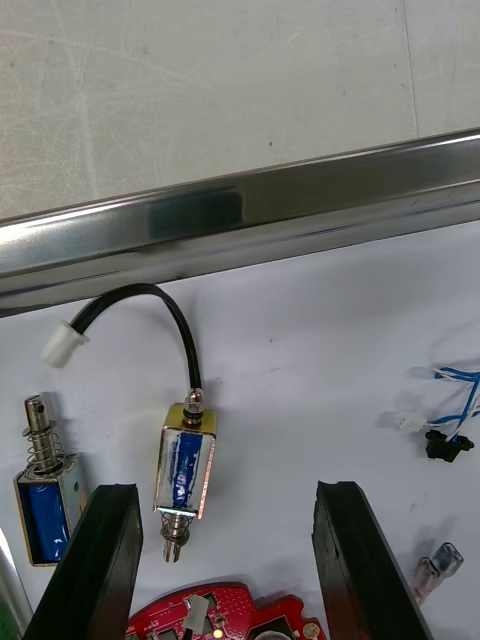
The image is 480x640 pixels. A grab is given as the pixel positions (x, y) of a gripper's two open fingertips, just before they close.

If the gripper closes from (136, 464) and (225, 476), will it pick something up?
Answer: Yes

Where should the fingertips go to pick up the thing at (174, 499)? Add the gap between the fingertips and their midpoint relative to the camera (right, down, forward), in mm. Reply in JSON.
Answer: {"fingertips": [[121, 472], [240, 482]], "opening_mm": 39, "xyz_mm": [-16, 54, 127]}

